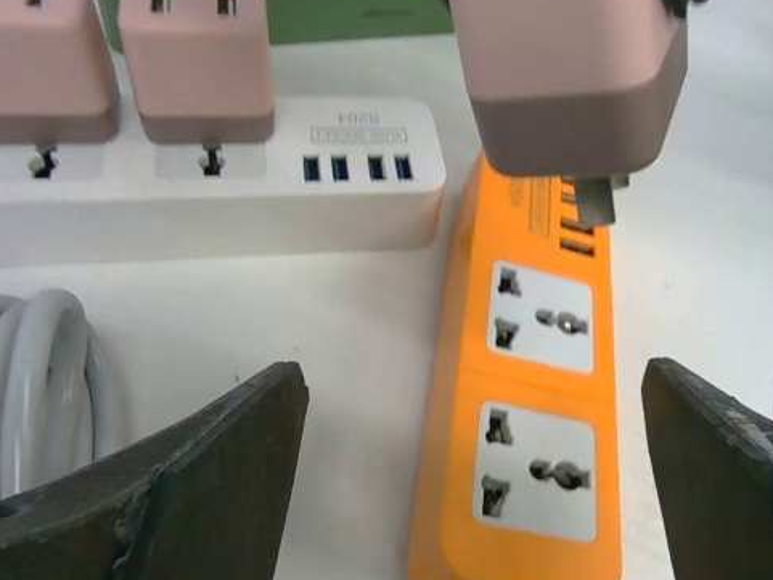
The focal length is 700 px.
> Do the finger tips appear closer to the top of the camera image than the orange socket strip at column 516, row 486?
Yes
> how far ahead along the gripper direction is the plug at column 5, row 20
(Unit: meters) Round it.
0.09 meters
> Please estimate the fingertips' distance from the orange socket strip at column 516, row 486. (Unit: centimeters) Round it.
5 centimeters
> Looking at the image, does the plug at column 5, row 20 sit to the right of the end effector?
No
